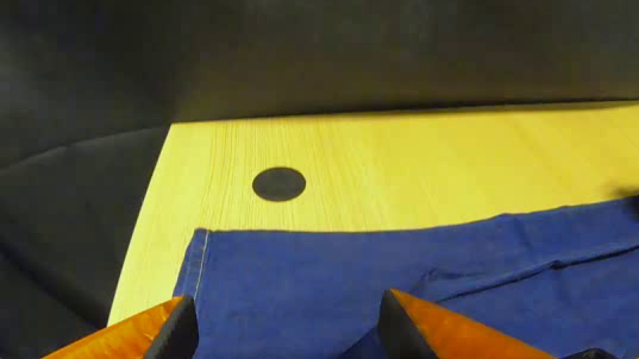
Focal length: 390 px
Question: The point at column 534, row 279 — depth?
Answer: approximately 29.9 centimetres

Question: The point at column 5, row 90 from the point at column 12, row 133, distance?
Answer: approximately 7.7 centimetres

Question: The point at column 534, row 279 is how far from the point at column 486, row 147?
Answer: approximately 22.4 centimetres

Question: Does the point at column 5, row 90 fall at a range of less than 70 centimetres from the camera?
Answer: yes

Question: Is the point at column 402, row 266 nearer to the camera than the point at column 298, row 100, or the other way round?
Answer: the point at column 402, row 266

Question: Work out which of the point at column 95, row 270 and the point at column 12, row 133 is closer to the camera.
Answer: the point at column 12, row 133

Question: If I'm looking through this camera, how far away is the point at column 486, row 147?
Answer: approximately 46.4 centimetres

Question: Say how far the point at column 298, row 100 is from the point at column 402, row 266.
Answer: approximately 26.0 centimetres

